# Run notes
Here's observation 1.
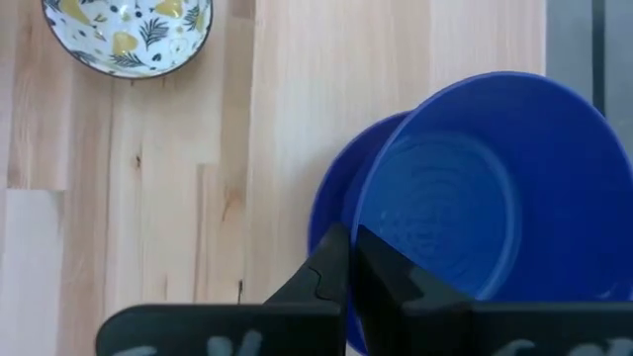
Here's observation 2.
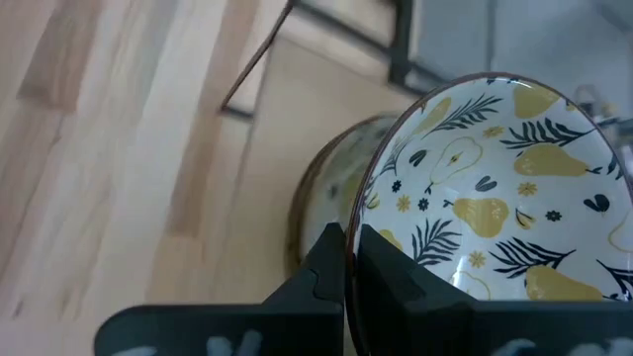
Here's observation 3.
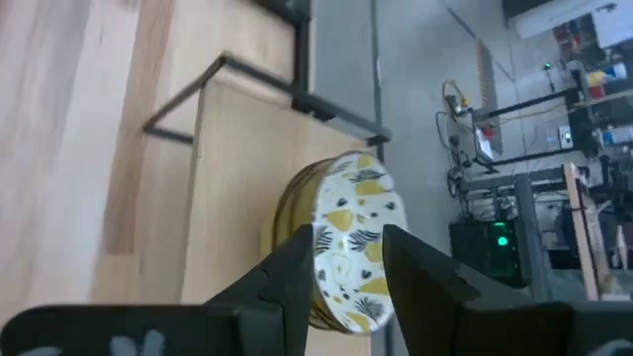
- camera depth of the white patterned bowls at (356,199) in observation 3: 259 millimetres
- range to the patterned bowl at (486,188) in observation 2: 142 millimetres
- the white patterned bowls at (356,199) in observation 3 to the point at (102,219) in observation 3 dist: 246 millimetres
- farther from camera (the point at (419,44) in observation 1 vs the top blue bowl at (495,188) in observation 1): The point at (419,44) in observation 1
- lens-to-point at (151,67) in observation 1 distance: 284 millimetres
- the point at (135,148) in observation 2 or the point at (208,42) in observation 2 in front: The point at (135,148) in observation 2
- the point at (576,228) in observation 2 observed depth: 129 millimetres
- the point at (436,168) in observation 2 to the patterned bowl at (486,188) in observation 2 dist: 26 millimetres
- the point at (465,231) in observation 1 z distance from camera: 149 millimetres
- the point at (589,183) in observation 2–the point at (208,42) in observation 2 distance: 340 millimetres
